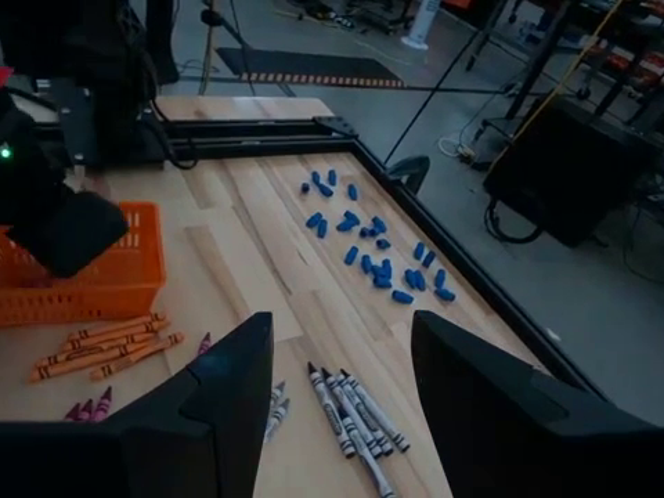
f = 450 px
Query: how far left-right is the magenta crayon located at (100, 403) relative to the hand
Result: left: 16.5 cm
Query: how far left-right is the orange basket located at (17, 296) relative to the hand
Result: left: 23.1 cm
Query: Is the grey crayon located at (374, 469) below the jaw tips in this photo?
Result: yes
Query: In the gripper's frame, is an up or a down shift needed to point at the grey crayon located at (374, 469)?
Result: down
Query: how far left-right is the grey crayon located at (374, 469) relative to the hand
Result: right: 4.9 cm
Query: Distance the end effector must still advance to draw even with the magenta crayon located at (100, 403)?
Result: 18.7 cm
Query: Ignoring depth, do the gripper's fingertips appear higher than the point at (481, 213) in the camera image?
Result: no
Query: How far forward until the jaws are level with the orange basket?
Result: 21.8 cm
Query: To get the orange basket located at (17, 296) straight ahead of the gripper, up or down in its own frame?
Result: down
